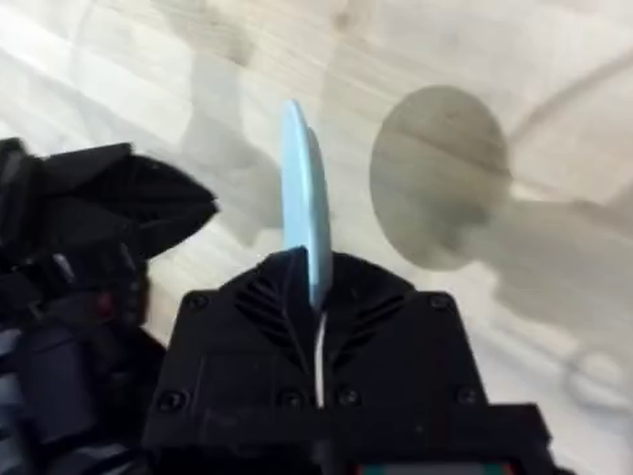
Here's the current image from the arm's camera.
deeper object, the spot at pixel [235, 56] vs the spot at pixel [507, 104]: the spot at pixel [235, 56]
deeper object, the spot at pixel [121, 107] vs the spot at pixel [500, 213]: the spot at pixel [121, 107]
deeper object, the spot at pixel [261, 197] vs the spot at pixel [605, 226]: the spot at pixel [261, 197]
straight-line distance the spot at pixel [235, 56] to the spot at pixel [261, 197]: 111 millimeters
